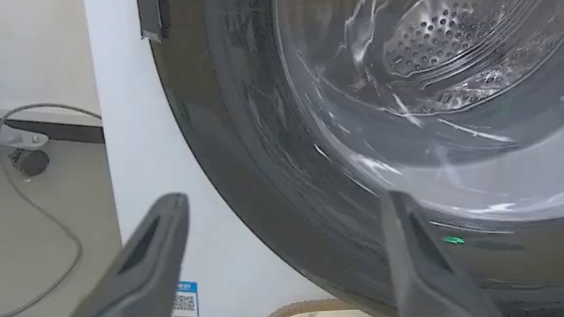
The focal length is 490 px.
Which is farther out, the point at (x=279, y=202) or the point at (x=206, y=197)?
the point at (x=206, y=197)

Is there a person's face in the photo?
No, there is no face in view.

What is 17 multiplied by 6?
It is 102.

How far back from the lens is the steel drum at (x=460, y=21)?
45 cm

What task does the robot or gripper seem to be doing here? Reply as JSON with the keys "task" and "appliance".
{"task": "working at the door of a front-loading machine, perhaps to open it or to load or unload laundry", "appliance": "washing machine"}

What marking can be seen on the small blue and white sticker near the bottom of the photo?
It has a square black-and-white code that looks like a QR code.

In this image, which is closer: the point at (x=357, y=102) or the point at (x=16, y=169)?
the point at (x=357, y=102)

